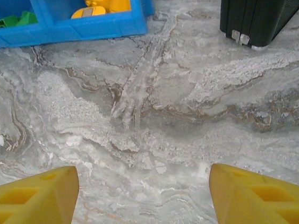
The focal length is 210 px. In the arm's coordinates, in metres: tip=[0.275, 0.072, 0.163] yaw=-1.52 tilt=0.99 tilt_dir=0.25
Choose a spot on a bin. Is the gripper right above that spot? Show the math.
Bin: pixel (99, 25)
Spot straight below the gripper: (184, 196)
Error right in the image ≈ -0.092 m
Error up in the image ≈ 0.226 m
Image right, in the arm's axes = (cos(yaw), sin(yaw)) = (cos(-1.52), sin(-1.52)) = (0.051, -0.999)
Image up, in the arm's axes = (-sin(yaw), cos(yaw)) = (0.999, 0.051)
Move = error right * image right + error up * image up = -0.092 * (0.051, -0.999) + 0.226 * (0.999, 0.051) = (0.221, 0.103) m
Goal = tip + move = (0.275, 0.072) + (0.221, 0.103) = (0.496, 0.175) m
Distance to move = sqrt(0.221^2 + 0.103^2) = 0.244 m
Lined up (within 0.02 m)? 0.244 >= 0.02, so no
